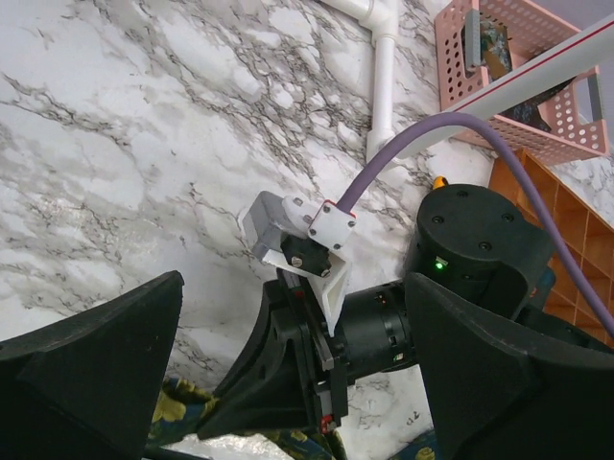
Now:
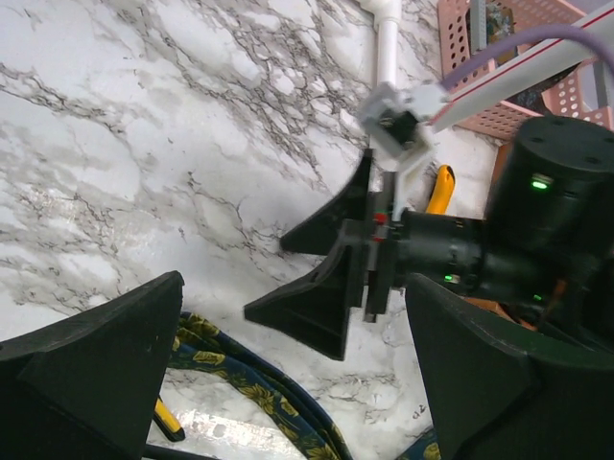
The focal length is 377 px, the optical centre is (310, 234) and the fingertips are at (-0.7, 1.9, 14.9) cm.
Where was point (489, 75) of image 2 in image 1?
[483, 89]
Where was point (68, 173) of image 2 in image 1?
[76, 184]
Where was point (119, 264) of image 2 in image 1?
[122, 271]
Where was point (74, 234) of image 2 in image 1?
[80, 241]
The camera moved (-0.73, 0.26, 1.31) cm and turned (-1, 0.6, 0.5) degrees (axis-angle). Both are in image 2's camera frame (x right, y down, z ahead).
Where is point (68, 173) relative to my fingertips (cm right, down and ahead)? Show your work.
Match in image 1: (76, 184)
Lens distortion: small
Without the rotation = (76, 184) rotated by (1, -0.6, -0.5) degrees = (69, 179)
Shift in y = 179 − 173 = 6 px, too small to triangulate
Estimated depth ≈ 29.5 cm
Right of the camera ≈ -19.1 cm
Down from the camera ≈ -4.8 cm
From the fingertips = (right, down, depth) − fingertips = (-19.1, -4.8, 29.5) − (-0.7, 1.9, 14.9) = (-18.4, -6.7, 14.6) cm
Between the fingers? no
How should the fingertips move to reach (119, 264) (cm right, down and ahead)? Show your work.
Match in image 1: (122, 271)
Lens distortion: small
Without the rotation = (122, 271) rotated by (1, -0.6, -0.5) degrees = (118, 266)
Shift in y = 266 − 264 = 2 px, too small to triangulate
Estimated depth ≈ 30.4 cm
Right of the camera = (x − centre x) × depth ÷ focal length = (119 − 310) × 30.4 ÷ 377 = -15.4 cm
Down from the camera = (y − centre y) × depth ÷ focal length = (264 − 234) × 30.4 ÷ 377 = 2.4 cm
From the fingertips = (right, down, depth) − fingertips = (-15.4, 2.4, 30.4) − (-0.7, 1.9, 14.9) = (-14.7, 0.5, 15.5) cm
Between the fingers? no
